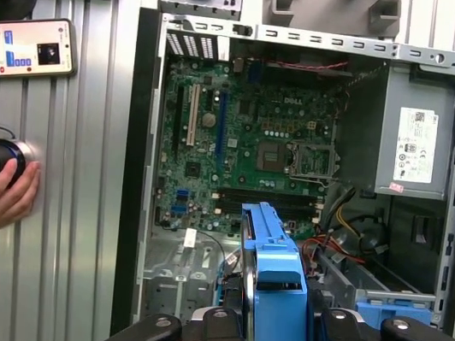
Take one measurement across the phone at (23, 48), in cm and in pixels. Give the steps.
Actual span ≈ 7.7 cm
Endpoints: (22, 20), (24, 76)
Apparent span = √((24 - 22)² + (76 - 20)²) = 56 px
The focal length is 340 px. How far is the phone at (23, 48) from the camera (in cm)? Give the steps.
Distance = focal length × actual span / apparent span = 340 × 7.7 / 56 = 46.8 cm
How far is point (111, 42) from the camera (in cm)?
48.7
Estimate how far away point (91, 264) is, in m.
0.502
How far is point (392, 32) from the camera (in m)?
0.505
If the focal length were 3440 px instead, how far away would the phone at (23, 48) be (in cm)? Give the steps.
Distance = focal length × actual span / apparent span = 3440 × 7.7 / 56 = 473.0 cm
